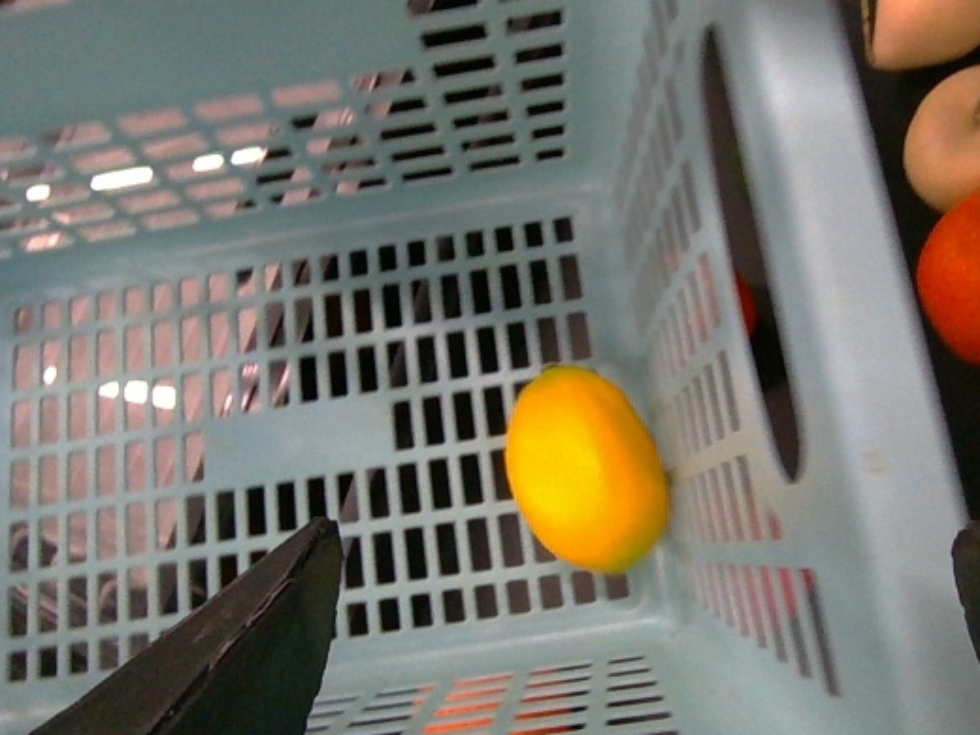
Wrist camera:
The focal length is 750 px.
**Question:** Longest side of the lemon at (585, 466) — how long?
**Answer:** 84 mm

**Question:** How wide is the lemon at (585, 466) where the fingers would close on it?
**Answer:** 59 mm

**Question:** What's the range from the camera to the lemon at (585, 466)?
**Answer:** 282 mm

